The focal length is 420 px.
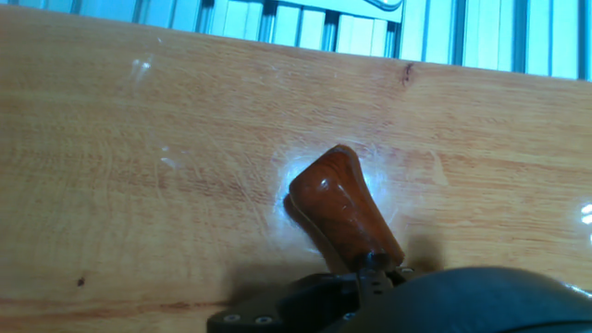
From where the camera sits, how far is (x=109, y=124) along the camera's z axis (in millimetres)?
283

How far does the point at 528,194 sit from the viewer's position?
280 mm

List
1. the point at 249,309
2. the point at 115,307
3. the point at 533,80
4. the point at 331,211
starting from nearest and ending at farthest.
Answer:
1. the point at 249,309
2. the point at 331,211
3. the point at 115,307
4. the point at 533,80

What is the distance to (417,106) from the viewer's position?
0.289 metres

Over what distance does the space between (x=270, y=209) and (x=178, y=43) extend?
132 millimetres

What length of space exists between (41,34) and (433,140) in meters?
0.280

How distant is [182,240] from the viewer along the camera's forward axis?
27.3 cm

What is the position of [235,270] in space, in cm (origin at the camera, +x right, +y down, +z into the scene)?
(-4.3, 6.6, 27.0)

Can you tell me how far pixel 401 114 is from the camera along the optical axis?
0.945 ft

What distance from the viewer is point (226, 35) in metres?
0.299

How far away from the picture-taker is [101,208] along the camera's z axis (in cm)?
27.5

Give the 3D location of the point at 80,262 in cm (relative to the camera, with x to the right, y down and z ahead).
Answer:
(-14.3, 6.0, 27.0)

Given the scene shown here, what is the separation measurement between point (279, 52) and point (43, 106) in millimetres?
165

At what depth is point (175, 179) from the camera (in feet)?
0.914

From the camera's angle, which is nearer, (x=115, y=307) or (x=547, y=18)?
(x=115, y=307)

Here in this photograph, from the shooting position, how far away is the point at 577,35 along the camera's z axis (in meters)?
0.304

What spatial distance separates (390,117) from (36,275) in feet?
0.833

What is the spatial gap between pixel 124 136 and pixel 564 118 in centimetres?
30.1

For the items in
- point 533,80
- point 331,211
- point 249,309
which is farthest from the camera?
point 533,80

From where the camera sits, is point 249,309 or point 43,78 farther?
point 43,78

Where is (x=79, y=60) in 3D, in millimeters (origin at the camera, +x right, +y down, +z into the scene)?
(-153, -74, 289)

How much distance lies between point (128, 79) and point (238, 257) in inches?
5.63

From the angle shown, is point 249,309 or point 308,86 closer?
point 249,309
